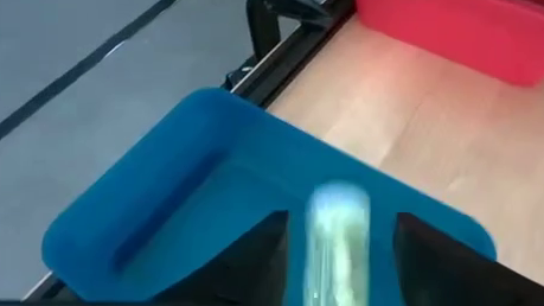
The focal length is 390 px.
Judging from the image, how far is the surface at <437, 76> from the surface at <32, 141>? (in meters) 1.52
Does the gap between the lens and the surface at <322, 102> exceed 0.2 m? yes
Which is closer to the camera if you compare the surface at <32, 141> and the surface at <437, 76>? surface at <437, 76>
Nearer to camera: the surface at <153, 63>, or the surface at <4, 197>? surface at <4, 197>
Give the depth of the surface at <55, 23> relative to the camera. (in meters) 1.86
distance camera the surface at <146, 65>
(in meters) 1.61
